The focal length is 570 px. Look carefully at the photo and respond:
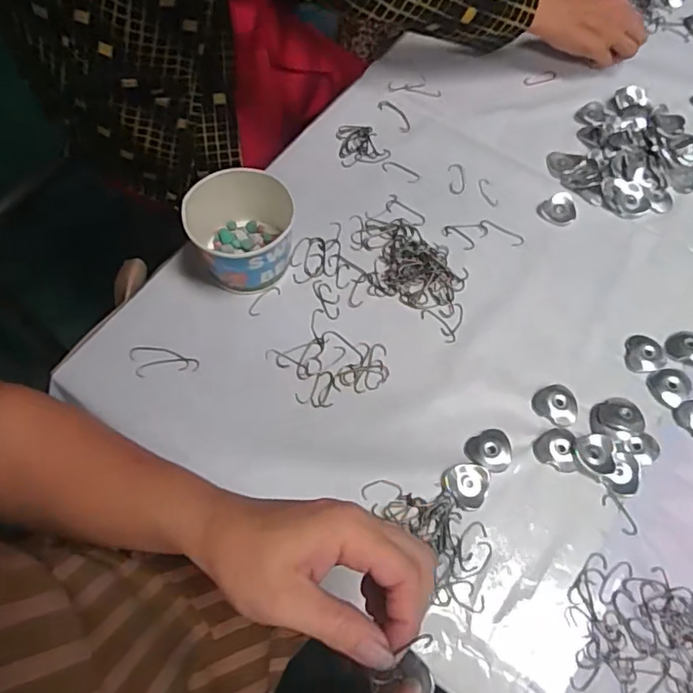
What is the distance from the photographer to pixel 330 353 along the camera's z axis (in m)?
0.508

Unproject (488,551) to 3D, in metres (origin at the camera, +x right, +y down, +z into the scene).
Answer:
(0.110, 0.157, 0.434)

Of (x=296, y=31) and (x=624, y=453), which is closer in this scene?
(x=624, y=453)

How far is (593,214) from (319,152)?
11.62 inches

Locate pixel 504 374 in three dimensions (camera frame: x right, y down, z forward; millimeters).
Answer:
(140, 24, 497)

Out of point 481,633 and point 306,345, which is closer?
point 481,633

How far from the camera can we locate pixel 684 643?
405 mm

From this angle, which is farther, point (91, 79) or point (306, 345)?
point (91, 79)

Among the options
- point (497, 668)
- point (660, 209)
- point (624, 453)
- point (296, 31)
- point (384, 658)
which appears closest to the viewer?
point (384, 658)

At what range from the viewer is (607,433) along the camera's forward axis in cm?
46.7

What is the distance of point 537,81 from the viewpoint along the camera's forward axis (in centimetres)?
66.5

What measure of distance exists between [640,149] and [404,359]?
1.151ft

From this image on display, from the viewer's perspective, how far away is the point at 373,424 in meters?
0.479

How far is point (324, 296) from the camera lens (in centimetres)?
53.4

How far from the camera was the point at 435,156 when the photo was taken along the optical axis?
612mm

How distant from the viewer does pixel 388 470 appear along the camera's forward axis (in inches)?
18.08

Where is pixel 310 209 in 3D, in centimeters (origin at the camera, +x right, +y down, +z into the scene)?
(-3.6, -14.1, 57.9)

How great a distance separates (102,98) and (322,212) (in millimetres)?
311

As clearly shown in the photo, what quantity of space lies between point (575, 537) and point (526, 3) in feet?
1.729

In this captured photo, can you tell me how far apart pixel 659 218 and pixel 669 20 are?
33.3cm

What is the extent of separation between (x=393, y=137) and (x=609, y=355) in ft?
1.068

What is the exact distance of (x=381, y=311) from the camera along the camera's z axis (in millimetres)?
527

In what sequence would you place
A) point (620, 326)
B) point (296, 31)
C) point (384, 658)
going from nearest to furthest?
point (384, 658), point (620, 326), point (296, 31)
